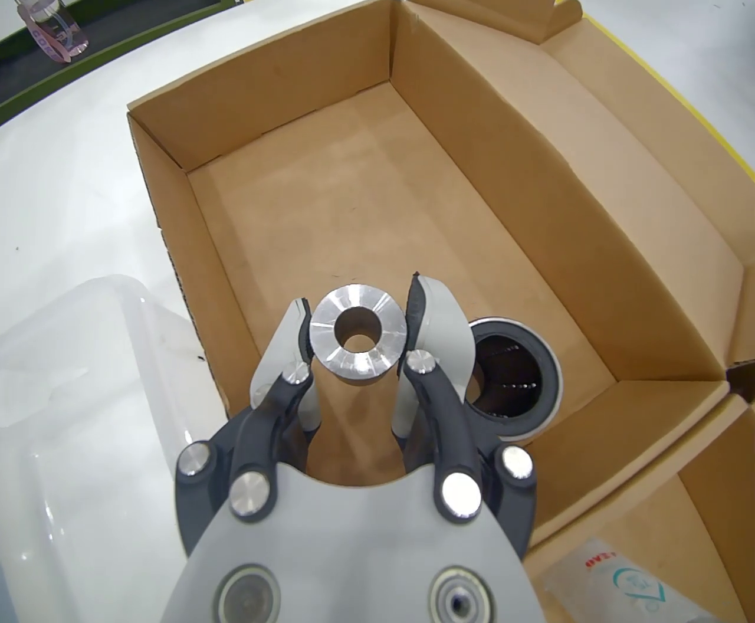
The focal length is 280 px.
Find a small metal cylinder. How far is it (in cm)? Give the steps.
Position in the image: (328, 334)
Endpoints: (324, 298), (392, 366)
Size in the image = √((392 − 324)² + (366 − 298)²) = 96 px
Actual size ≈ 3.7 cm
Depth = focal length × actual size / size in the image = 280 × 3.7 / 96 = 10.8 cm
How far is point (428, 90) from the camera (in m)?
0.21
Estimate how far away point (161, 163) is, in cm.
19.2
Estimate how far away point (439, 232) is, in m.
0.21
